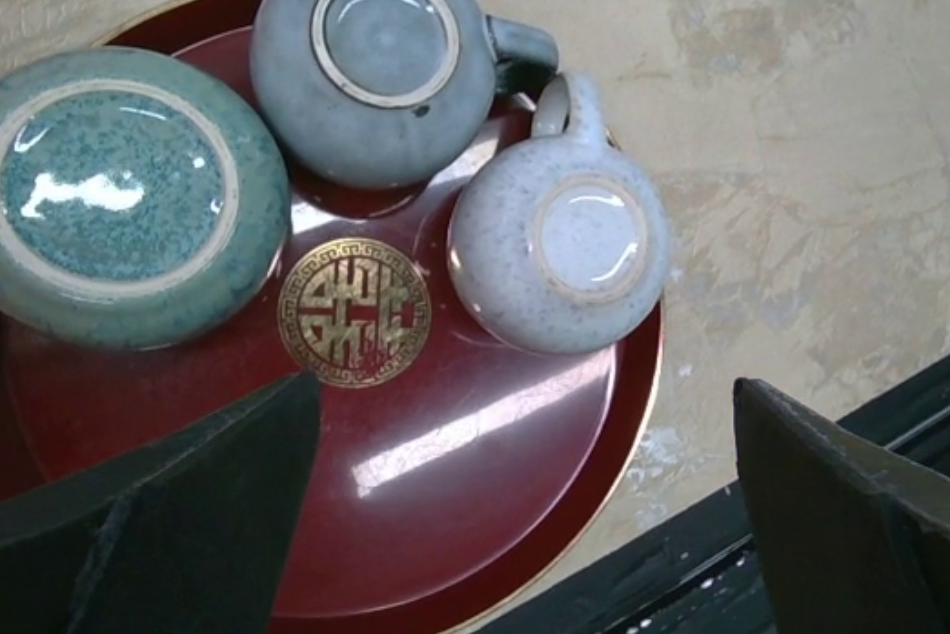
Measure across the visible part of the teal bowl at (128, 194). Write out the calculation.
True size ≈ 9.9 cm
Opposite edges: (129, 50), (129, 347)
Size in pixels = 347 − 50 = 297 px
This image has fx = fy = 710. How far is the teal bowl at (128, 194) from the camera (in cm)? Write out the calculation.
Depth = focal length × true size / size in pixels = 710 × 9.9 / 297 = 23.7 cm
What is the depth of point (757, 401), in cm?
13.1
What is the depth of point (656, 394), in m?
0.39
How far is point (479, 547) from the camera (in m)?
0.35
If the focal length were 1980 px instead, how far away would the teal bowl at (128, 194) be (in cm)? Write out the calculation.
Depth = focal length × true size / size in pixels = 1980 × 9.9 / 297 = 66.0 cm
